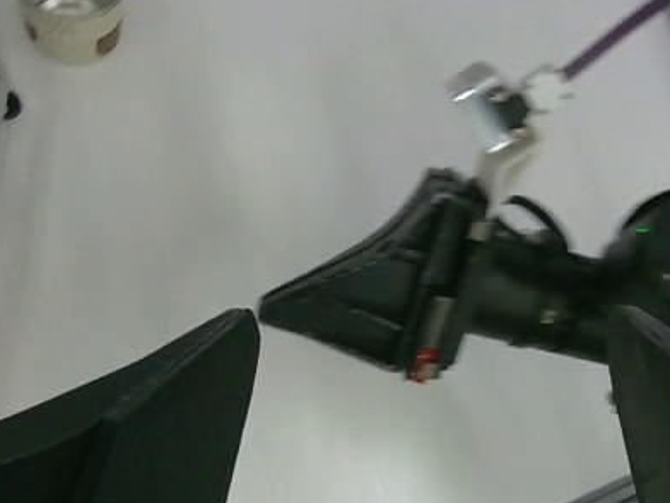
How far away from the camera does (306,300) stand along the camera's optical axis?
356 millimetres

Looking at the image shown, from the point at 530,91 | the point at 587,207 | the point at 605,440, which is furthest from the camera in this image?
the point at 587,207

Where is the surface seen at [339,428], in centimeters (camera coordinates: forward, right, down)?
(54.9, 0.5, 14.3)

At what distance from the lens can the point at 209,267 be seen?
1.807 ft

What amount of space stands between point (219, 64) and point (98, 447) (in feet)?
1.79

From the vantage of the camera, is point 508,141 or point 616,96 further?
point 616,96

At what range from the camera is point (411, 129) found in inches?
25.01

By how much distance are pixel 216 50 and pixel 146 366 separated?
52.7 cm

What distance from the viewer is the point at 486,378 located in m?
0.60

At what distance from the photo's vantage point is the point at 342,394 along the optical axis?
0.56 meters

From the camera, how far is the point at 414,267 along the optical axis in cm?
34.1

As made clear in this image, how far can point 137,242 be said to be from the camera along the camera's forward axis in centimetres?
54.0

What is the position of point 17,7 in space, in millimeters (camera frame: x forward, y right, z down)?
(557, -248, -193)

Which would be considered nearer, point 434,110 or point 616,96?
point 434,110

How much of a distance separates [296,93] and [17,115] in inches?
8.69

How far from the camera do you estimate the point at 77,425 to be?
0.09 meters

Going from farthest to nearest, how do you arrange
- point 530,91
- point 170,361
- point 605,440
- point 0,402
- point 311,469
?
point 605,440
point 311,469
point 0,402
point 530,91
point 170,361

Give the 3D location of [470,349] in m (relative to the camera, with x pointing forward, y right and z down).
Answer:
(0.599, 0.124, 0.089)

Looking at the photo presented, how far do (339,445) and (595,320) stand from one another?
0.903 feet

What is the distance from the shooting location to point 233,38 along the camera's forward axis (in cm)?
60.5

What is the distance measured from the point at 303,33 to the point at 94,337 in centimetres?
32.2

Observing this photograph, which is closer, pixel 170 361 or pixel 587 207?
pixel 170 361

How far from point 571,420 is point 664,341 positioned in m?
0.54
